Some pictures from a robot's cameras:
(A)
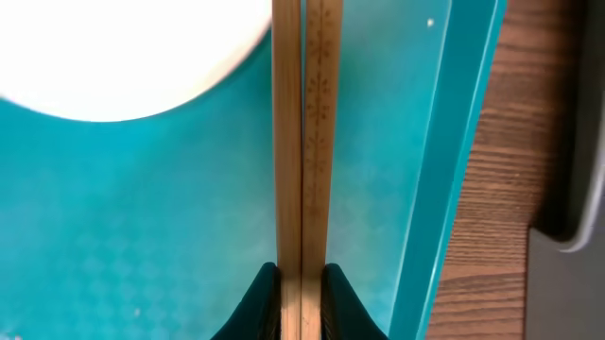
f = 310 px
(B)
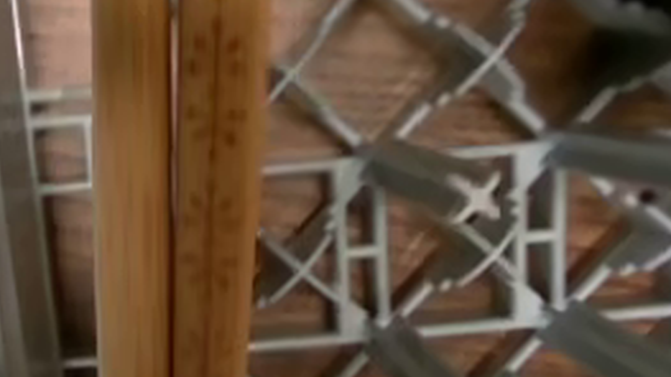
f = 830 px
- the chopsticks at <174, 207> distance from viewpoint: 7.8 centimetres
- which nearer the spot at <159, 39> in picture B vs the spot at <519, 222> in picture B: the spot at <159, 39> in picture B
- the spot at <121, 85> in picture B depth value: 7.3 centimetres
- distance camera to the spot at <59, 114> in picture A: 14.8 centimetres
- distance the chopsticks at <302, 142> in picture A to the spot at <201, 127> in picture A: 9.6 centimetres
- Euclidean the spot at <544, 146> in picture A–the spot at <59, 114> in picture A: 24.3 centimetres
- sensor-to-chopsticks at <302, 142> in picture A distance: 7.7 centimetres
